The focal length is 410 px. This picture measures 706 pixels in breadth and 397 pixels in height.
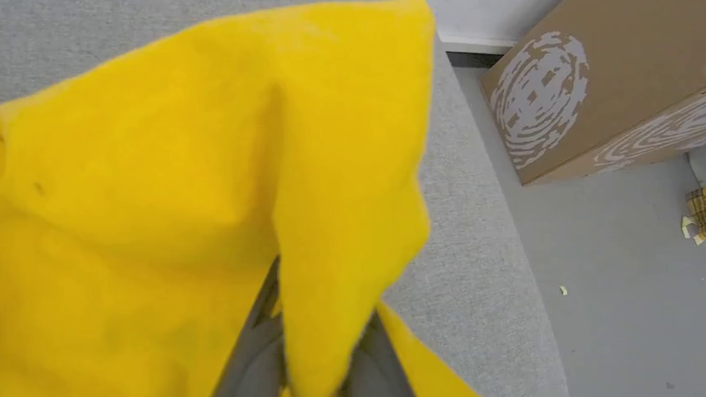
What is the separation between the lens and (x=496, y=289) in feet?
0.872

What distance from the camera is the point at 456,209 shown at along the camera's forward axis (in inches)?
10.63

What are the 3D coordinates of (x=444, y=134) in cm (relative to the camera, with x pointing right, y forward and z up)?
(6.1, 28.8, 4.3)

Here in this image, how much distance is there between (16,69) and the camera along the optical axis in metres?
0.178

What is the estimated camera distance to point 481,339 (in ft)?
0.808

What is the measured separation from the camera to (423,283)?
23.9cm

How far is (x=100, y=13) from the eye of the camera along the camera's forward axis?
211mm

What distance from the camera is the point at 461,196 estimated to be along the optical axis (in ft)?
0.906

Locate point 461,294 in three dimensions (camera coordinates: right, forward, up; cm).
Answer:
(6.4, 25.1, -5.8)

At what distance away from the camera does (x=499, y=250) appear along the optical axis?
277mm

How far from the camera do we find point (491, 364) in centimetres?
24.3

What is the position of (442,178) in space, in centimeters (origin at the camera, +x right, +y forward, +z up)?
(5.7, 27.2, 1.2)
